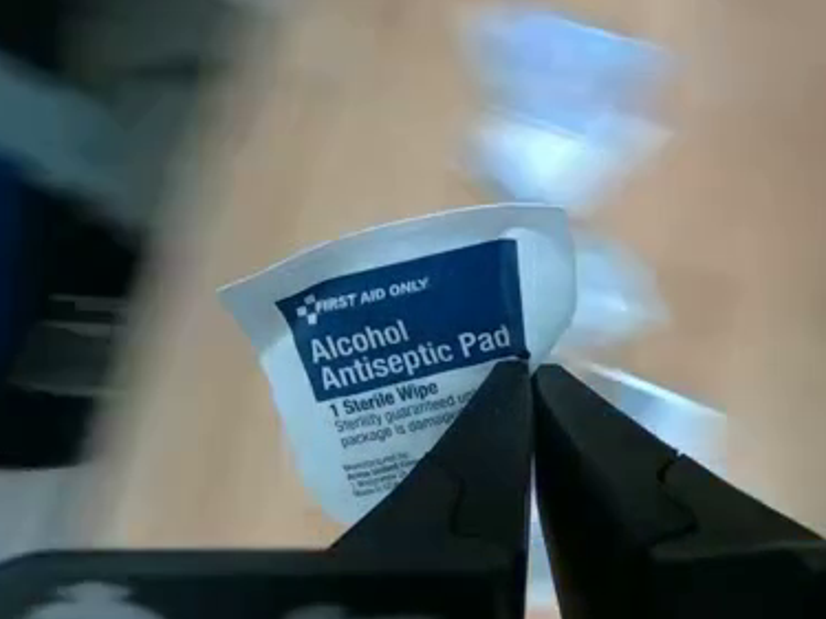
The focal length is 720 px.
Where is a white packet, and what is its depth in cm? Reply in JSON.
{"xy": [384, 318], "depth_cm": 12.0}
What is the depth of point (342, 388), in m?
0.12
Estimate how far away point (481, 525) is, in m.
0.06
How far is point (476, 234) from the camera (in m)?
0.12
